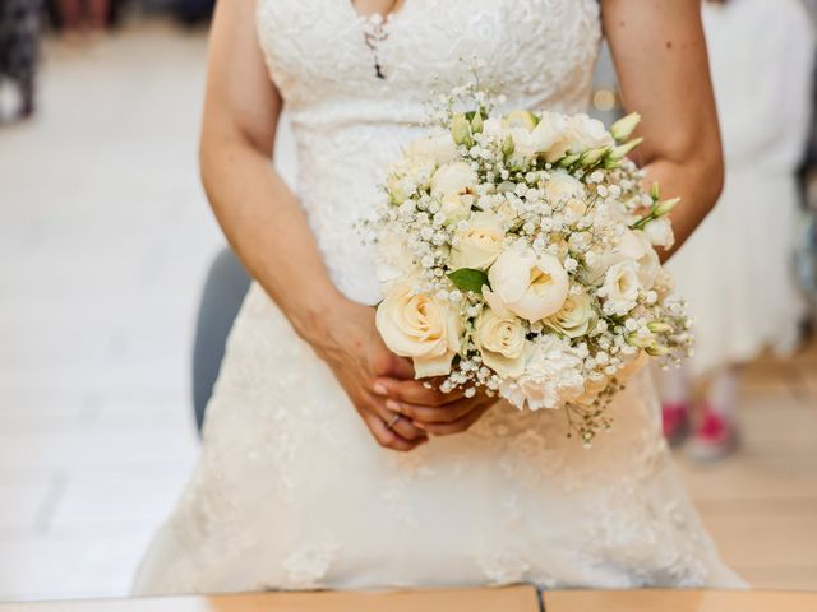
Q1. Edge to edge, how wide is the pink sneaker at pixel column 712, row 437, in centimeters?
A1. 8 centimeters

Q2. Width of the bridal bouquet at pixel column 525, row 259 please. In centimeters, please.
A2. 27 centimeters

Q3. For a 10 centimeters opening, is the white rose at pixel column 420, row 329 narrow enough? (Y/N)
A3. Y

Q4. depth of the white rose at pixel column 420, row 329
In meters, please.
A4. 1.68 meters

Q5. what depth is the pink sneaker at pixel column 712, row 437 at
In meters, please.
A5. 3.62 meters

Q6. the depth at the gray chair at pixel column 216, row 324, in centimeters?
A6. 249 centimeters

